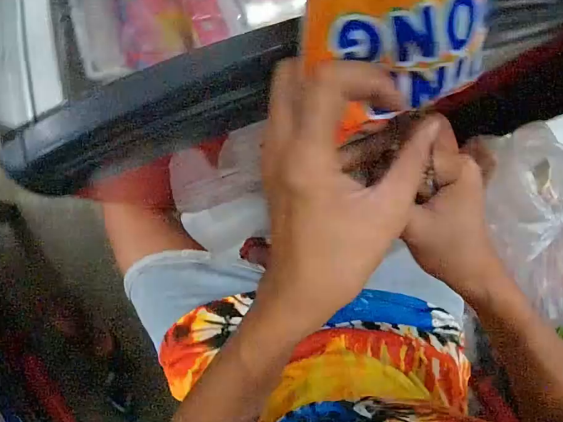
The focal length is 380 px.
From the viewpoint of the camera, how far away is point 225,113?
18.6 centimetres

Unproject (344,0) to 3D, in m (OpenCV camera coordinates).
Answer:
(0.023, -0.076, 0.122)

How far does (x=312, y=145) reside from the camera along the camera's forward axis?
145 mm

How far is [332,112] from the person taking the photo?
0.143 meters

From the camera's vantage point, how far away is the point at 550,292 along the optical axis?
1.509ft

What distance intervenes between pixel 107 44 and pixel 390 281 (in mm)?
397

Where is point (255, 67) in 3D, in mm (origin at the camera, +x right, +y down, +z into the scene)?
(-13, -71, 179)

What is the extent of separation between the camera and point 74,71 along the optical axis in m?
0.210

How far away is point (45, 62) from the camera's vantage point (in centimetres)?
18.9

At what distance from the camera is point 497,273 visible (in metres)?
0.220

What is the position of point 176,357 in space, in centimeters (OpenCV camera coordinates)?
(-12.5, 17.9, 42.4)

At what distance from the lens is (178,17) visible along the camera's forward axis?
0.324 metres

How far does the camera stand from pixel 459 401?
0.363 meters
